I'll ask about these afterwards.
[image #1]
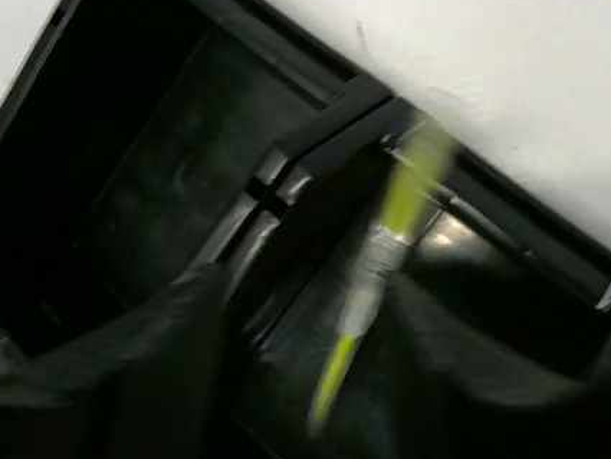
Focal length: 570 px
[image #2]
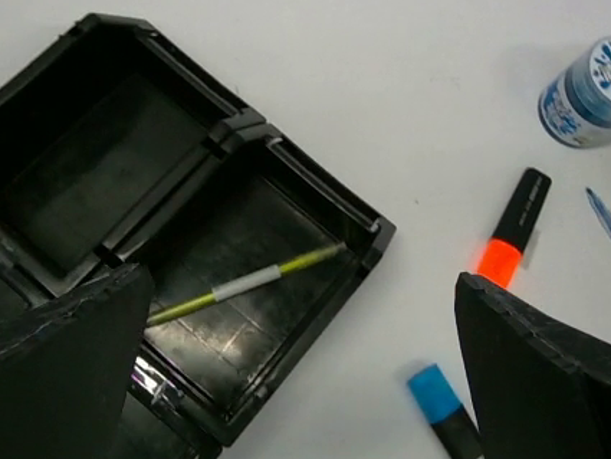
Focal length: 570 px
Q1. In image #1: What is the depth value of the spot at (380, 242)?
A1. 23.6cm or so.

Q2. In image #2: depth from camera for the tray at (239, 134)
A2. I'd say 35.0cm.

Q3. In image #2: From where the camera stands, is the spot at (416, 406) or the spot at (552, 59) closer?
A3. The spot at (416, 406) is the nearer one.

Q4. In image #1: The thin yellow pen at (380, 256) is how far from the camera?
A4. Approximately 23.8cm.

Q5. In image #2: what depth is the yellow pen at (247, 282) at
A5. 39.7cm or so.

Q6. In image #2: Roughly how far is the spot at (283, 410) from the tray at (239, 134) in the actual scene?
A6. approx 18.6cm

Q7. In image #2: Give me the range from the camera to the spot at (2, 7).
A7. 43.4cm or so.

